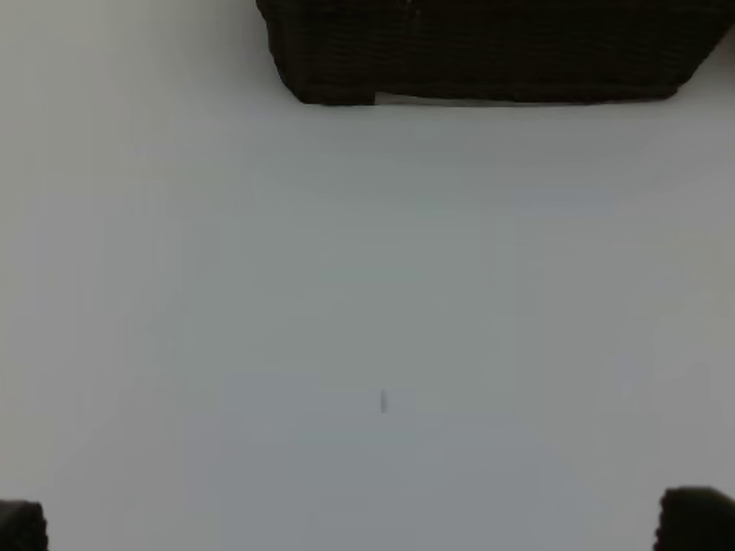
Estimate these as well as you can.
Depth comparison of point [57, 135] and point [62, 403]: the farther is point [57, 135].
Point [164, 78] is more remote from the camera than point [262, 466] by 13.6 centimeters.
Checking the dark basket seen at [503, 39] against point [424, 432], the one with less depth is point [424, 432].
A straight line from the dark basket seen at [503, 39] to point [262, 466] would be 25.4 centimeters long.
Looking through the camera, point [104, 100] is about 51.6 centimeters away.
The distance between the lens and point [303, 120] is 52.2 centimeters.
